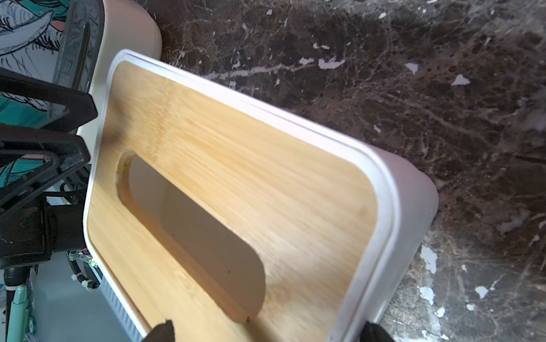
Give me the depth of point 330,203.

Somewhere near 3.3 in.

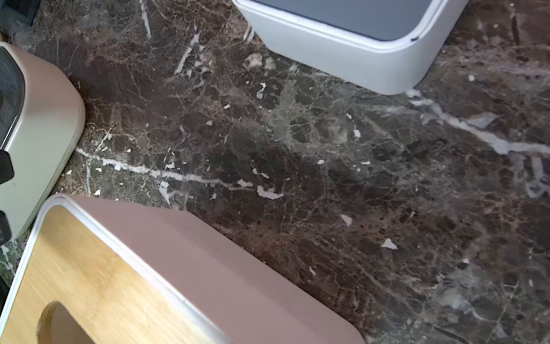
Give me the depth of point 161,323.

Somewhere near 4.9 in.

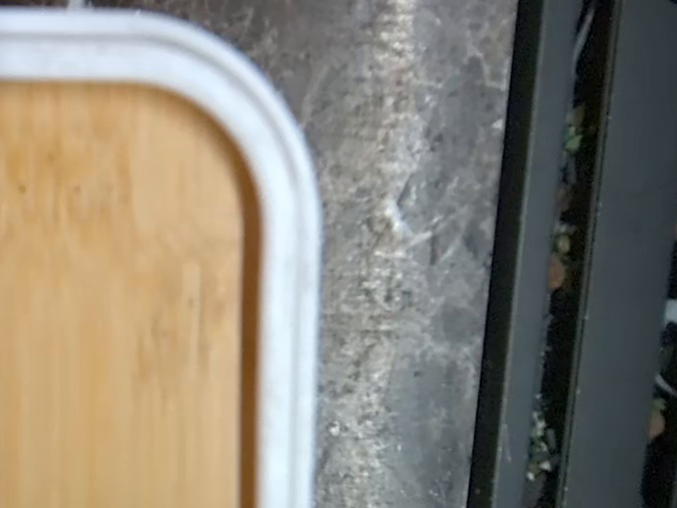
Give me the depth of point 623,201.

Somewhere near 8.5 in.

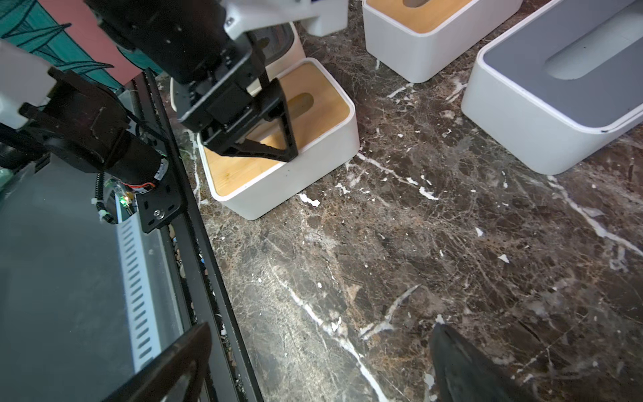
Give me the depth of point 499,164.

Somewhere near 9.2 in.

